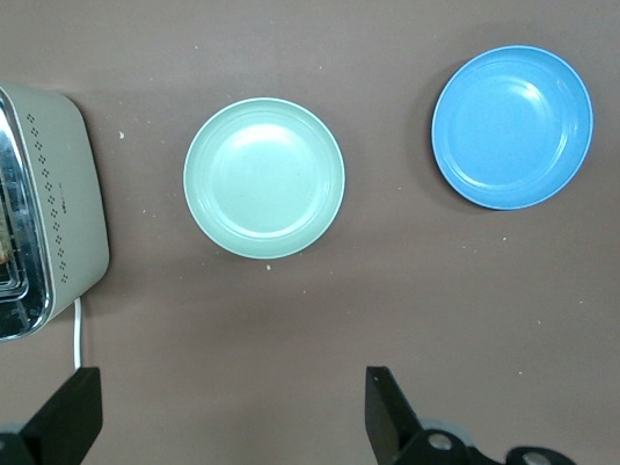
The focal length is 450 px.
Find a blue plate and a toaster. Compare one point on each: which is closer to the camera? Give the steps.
Blue plate: pixel (512, 111), depth ≈ 55.7 cm
Toaster: pixel (31, 132), depth ≈ 41.9 cm
Depths: 41.9 < 55.7
Closer: toaster
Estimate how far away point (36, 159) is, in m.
0.417
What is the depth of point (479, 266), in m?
0.593
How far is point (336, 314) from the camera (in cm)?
60.3
